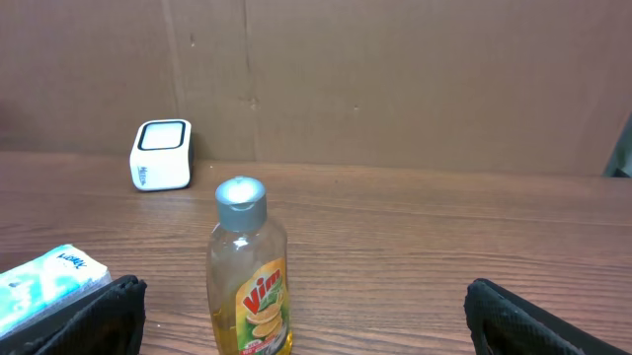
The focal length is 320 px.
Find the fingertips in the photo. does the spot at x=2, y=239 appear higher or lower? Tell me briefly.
In the photo, the spot at x=2, y=239 appears higher than the fingertips.

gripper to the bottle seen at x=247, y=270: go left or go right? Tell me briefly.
Looks like left.

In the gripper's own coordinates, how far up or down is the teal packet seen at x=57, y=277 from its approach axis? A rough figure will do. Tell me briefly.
Move the gripper 7 centimetres down.

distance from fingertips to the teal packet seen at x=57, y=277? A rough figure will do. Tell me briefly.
Around 19 centimetres, I'd say.

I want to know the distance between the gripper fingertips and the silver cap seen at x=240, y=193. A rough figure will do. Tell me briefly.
roughly 11 centimetres

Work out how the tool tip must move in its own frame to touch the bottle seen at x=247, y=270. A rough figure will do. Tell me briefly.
Go 4 centimetres left, 7 centimetres down and 9 centimetres forward.

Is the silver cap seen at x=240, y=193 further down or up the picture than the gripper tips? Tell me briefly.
The silver cap seen at x=240, y=193 is further up in the picture.

